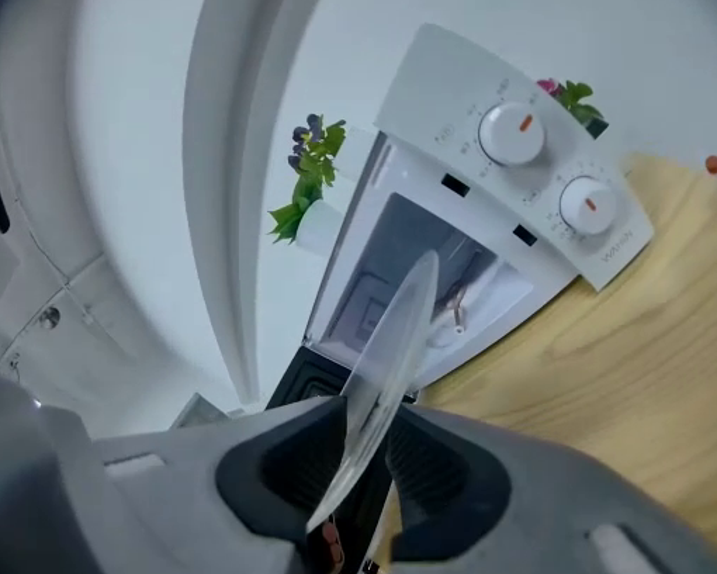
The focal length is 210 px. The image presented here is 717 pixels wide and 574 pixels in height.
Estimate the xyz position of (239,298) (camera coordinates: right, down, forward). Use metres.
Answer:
(-0.594, 0.055, 0.996)

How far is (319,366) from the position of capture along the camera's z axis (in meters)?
0.360

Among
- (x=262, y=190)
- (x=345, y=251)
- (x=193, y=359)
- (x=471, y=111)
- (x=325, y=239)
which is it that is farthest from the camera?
(x=193, y=359)

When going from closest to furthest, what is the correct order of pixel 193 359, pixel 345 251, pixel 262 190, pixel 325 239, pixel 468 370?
1. pixel 345 251
2. pixel 468 370
3. pixel 325 239
4. pixel 262 190
5. pixel 193 359

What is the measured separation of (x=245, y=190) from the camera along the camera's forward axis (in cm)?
61.3

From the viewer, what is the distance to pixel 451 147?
0.125 m

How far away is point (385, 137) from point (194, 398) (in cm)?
365.5

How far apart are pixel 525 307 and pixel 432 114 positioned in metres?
0.228

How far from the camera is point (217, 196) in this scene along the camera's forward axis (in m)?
0.611

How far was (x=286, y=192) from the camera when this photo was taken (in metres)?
0.575

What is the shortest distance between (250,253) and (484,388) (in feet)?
2.730

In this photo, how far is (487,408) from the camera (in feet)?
0.774

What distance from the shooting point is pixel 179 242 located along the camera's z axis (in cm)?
63.4

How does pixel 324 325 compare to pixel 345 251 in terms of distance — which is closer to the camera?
pixel 345 251

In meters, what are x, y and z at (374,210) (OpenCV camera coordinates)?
(0.015, -0.075, 0.202)

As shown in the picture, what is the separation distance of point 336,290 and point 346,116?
1.356 feet

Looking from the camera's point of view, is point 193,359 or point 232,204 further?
point 193,359

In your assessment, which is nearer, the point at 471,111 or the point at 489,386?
the point at 471,111

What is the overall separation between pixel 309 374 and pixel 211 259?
0.684 meters

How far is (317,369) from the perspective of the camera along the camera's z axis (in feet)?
1.166

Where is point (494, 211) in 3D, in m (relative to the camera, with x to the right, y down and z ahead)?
(0.122, -0.070, 0.167)

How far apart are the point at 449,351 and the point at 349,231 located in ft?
0.760

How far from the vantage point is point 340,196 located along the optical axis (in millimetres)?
393
